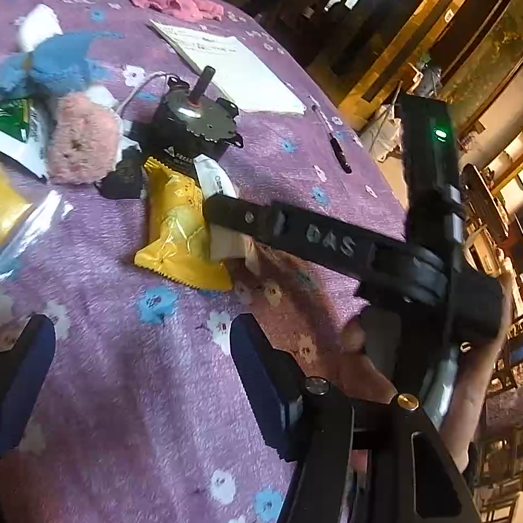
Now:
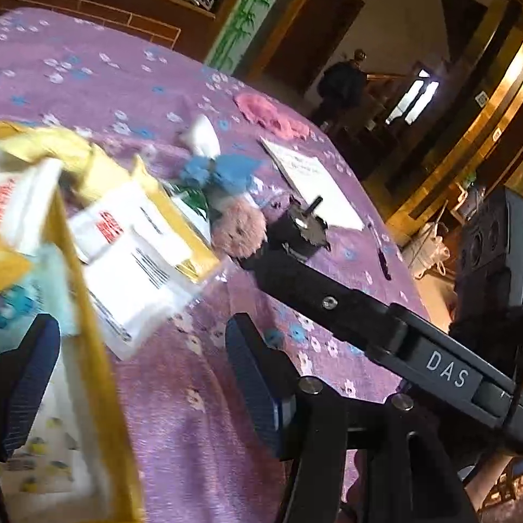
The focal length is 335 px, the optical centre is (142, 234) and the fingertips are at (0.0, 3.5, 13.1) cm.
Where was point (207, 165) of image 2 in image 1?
[23, 63]
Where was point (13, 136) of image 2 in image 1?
out of view
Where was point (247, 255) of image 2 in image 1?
[99, 177]
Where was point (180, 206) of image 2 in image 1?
out of view
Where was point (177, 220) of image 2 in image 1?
out of view
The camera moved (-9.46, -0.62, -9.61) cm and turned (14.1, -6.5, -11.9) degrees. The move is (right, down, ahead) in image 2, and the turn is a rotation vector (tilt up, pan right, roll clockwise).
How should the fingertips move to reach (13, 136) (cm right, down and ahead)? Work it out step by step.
Match in image 1: out of view, so can't triangulate
Estimated depth ≈ 23.0 cm
Right of the camera ≈ -9.6 cm
Down from the camera ≈ -7.3 cm
From the fingertips = (right, down, depth) − fingertips = (-9.6, -7.3, 23.0) − (0.0, 3.5, 13.1) = (-9.6, -10.8, 9.9) cm
Would closing now pinch that exact spot? no
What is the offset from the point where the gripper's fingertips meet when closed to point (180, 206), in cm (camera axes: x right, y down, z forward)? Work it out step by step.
Match in image 1: out of view, so can't triangulate
Estimated depth ≈ 28.4 cm
Right of the camera = (x − centre x) × depth ÷ focal length = (180 − 142) × 28.4 ÷ 335 = 3.2 cm
Down from the camera = (y − centre y) × depth ÷ focal length = (206 − 234) × 28.4 ÷ 335 = -2.4 cm
From the fingertips = (right, down, depth) − fingertips = (3.2, -2.4, 28.4) − (0.0, 3.5, 13.1) = (3.2, -5.9, 15.3) cm
Would closing now pinch that exact spot? no
